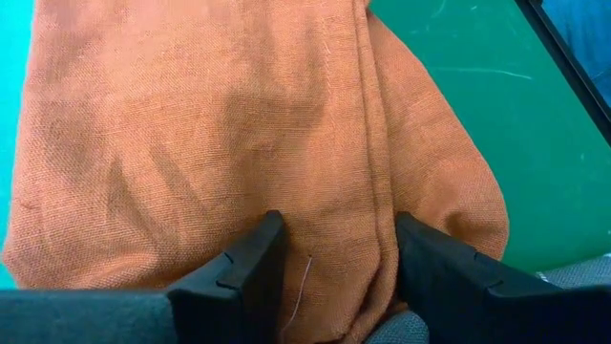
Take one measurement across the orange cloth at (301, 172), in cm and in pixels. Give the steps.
Actual size ≈ 16.0 cm
Edges: (15, 172), (491, 172)
Size in pixels = 491 - 15 = 476 px
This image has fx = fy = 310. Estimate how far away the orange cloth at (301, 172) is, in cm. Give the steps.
Depth = focal length * actual size / size in pixels = 310 * 16.0 / 476 = 10.4 cm
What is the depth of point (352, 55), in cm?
12.3
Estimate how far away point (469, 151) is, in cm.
11.9
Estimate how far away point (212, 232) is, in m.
0.098
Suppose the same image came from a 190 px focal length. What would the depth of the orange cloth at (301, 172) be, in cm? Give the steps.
Depth = focal length * actual size / size in pixels = 190 * 16.0 / 476 = 6.4 cm
